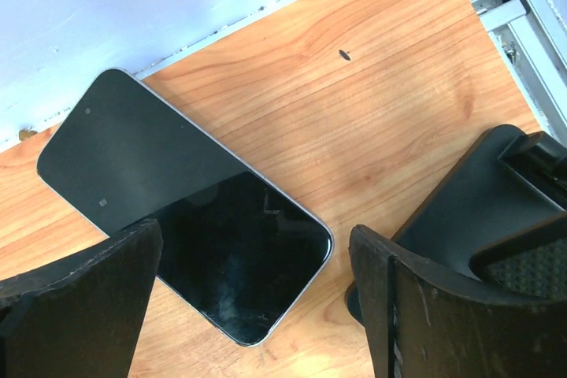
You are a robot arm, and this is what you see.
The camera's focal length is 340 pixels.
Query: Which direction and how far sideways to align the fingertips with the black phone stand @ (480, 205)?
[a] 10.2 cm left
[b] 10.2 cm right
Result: b
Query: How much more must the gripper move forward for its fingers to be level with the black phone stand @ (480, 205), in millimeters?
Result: 10 mm
